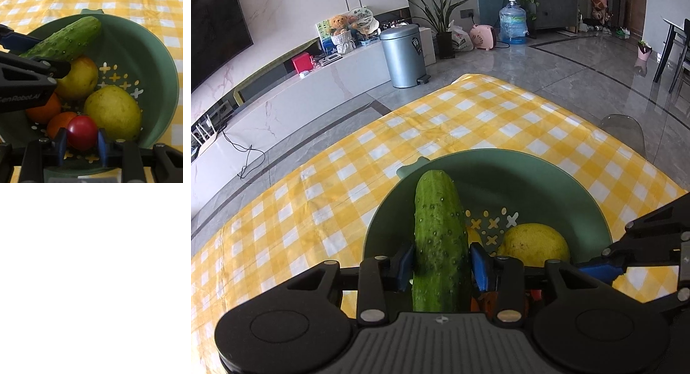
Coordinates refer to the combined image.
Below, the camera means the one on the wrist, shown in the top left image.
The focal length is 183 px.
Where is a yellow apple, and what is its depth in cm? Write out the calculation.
Pixel: (79, 78)
Endpoints: (63, 99), (93, 62)
Span in the image = sqrt((93 - 63)**2 + (99 - 62)**2) = 48 px
Actual span ~ 5.8 cm
Distance from the camera = focal length * actual span / span in the image = 183 * 5.8 / 48 = 22.1 cm
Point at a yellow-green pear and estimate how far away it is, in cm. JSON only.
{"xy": [113, 112], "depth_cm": 17.1}
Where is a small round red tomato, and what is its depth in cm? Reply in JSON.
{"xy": [82, 132], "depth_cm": 13.5}
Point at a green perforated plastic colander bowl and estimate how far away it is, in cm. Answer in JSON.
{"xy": [166, 61], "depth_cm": 17.7}
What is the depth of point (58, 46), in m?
0.181
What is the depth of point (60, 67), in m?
0.167
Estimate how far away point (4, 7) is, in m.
0.459
